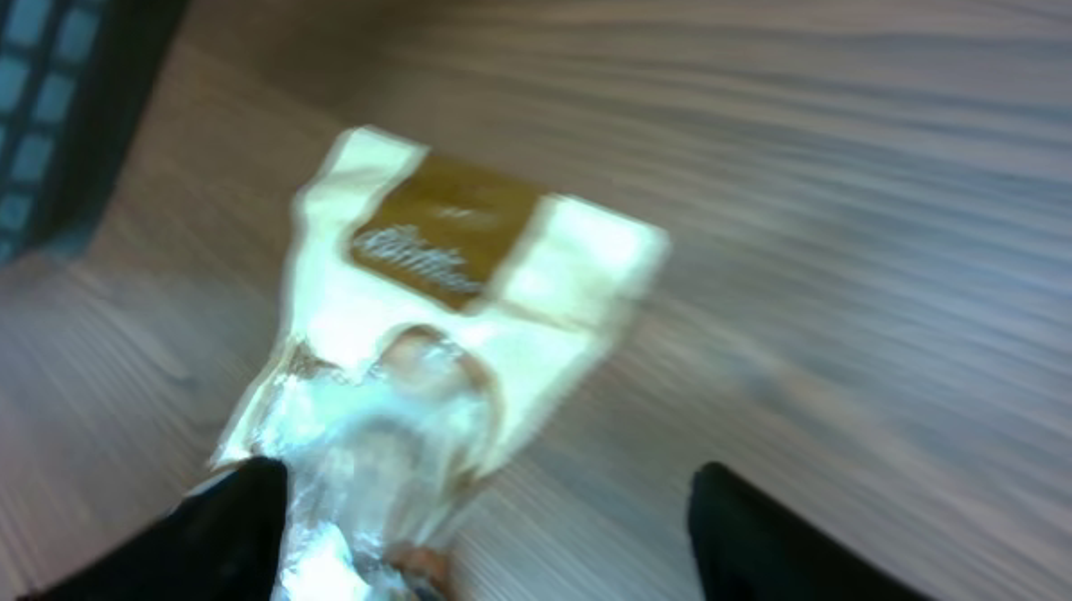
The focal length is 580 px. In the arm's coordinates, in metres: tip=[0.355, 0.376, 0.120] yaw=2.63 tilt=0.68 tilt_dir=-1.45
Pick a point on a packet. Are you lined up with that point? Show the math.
Packet: at (467, 278)
Going straight down, the gripper lands at: (646, 405)
Gap right in the image: about -0.062 m
Gap up in the image: about 0.045 m
Image right, in the arm's axes = (cos(yaw), sin(yaw)) = (cos(2.63), sin(2.63)) = (-0.872, 0.490)
Image up, in the arm's axes = (-sin(yaw), cos(yaw)) = (-0.490, -0.872)
Move = gap right * image right + gap up * image up = -0.062 * (-0.872, 0.490) + 0.045 * (-0.490, -0.872) = (0.032, -0.070) m
New position = tip + move = (0.355, 0.376) + (0.032, -0.070) = (0.387, 0.306) m
Length of the move = sqrt(0.032^2 + (-0.070)^2) = 0.077 m
Lined up (within 0.02 m)? 0.077 >= 0.02, so no
